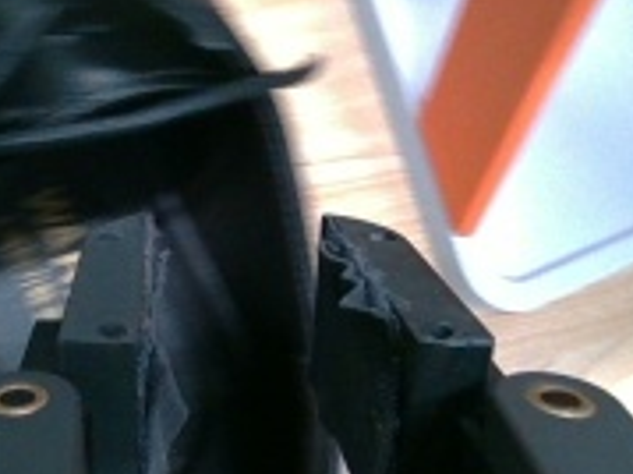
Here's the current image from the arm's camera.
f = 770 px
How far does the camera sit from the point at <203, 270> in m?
0.202 m.
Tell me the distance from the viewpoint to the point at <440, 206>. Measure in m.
0.246 m.
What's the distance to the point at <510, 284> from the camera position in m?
0.254 m.
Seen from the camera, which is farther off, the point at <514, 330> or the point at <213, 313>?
The point at <514, 330>.
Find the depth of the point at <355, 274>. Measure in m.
0.100 m.
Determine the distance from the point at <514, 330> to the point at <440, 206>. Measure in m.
0.052 m.
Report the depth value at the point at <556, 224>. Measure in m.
0.266 m.
